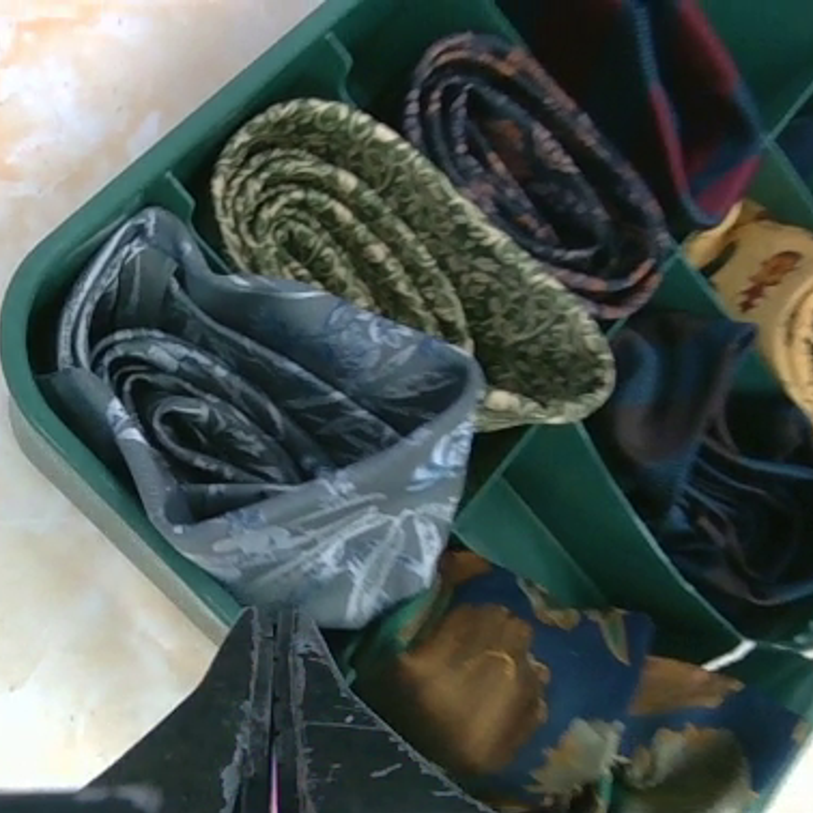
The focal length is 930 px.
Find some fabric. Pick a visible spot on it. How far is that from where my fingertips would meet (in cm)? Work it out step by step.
Where the fingertips would meet: at (275, 637), depth ≈ 14.9 cm
Fabric: at (276, 407), depth ≈ 23.3 cm
Ahead = object depth − fingertip depth = 23.3 − 14.9 = 8.4 cm
Right of the fingertips ≈ 0.0 cm
Down from the fingertips ≈ -4.7 cm
Total distance = √(ahead² + right² + down²) = √(8.4² + 0.0² + (-4.7)²) = 9.6 cm
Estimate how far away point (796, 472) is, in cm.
29.2
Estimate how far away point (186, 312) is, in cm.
22.9
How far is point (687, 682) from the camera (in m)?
0.267
